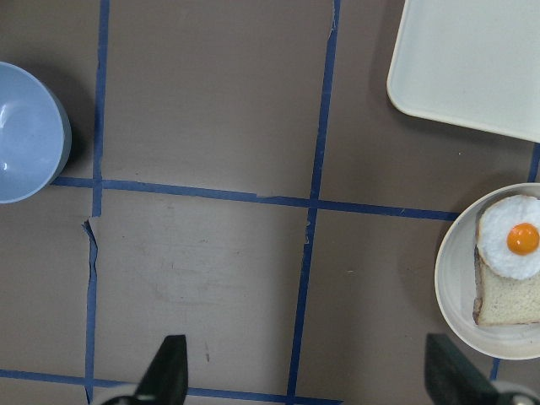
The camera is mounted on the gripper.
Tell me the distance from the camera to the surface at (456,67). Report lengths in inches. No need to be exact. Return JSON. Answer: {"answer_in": 16}
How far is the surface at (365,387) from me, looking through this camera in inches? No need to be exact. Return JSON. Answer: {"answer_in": 18}
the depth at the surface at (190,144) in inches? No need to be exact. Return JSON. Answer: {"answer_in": 17}
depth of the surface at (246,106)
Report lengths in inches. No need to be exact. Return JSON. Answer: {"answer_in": 17}
